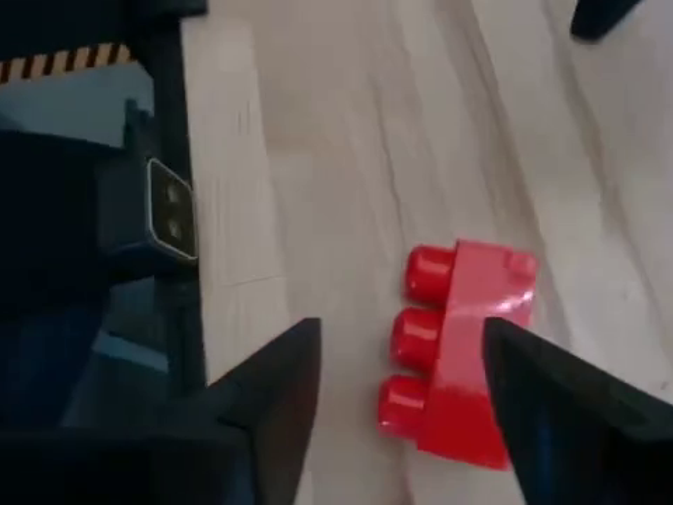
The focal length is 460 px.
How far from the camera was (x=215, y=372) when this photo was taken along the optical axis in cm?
23.3

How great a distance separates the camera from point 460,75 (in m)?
0.267

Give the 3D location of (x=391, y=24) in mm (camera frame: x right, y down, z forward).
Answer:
(35, -142, 281)

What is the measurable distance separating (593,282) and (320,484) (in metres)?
0.171

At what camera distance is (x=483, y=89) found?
0.263 m

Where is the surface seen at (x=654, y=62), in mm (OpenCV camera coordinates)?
(189, -113, 258)

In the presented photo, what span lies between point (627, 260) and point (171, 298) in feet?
0.795

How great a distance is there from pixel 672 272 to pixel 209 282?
243mm

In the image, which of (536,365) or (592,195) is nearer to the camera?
(536,365)

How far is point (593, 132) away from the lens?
249mm

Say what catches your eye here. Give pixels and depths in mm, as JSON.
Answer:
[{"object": "block", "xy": [460, 349], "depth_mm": 198}]

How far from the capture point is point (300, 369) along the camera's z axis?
0.084 meters

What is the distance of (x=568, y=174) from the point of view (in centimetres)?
24.4

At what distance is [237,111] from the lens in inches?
10.76

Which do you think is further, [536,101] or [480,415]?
[536,101]

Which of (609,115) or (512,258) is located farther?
(609,115)

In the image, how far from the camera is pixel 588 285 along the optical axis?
0.228 m

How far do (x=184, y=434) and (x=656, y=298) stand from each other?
25.3 centimetres
